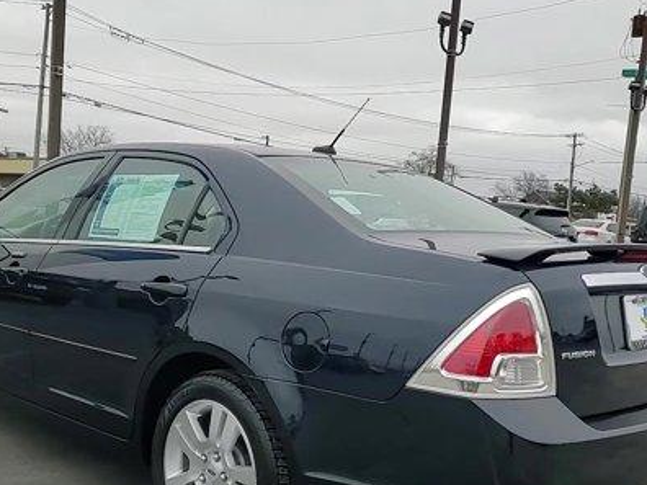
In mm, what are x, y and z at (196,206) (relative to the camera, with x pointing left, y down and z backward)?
(503, -143, -3410)

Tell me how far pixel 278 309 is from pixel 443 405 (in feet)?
2.15

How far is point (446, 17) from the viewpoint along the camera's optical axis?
18035 millimetres

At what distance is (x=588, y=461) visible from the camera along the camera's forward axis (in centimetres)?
249

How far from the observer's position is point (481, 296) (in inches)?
98.8

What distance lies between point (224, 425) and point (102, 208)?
132 centimetres

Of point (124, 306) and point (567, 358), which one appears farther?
point (124, 306)

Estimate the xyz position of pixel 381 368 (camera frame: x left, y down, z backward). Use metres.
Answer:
(-0.17, 0.37, -2.54)

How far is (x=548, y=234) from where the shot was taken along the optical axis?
3.83m

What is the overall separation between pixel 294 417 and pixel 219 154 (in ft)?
4.14

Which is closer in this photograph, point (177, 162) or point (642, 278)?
point (642, 278)

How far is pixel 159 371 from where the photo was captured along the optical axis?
3.16 meters

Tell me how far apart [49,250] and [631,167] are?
2076 cm

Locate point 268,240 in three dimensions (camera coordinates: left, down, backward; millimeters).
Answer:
(195, -5, -3062)

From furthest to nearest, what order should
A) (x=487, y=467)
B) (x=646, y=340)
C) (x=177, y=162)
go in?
1. (x=177, y=162)
2. (x=646, y=340)
3. (x=487, y=467)

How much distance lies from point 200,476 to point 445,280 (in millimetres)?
1176

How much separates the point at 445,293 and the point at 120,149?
1.97m

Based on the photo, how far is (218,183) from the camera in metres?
3.38

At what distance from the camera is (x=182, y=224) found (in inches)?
134

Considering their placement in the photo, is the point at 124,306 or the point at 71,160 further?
the point at 71,160

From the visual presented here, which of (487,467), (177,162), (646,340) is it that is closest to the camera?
(487,467)

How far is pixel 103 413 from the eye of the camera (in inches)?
134

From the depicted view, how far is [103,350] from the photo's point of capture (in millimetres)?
3376
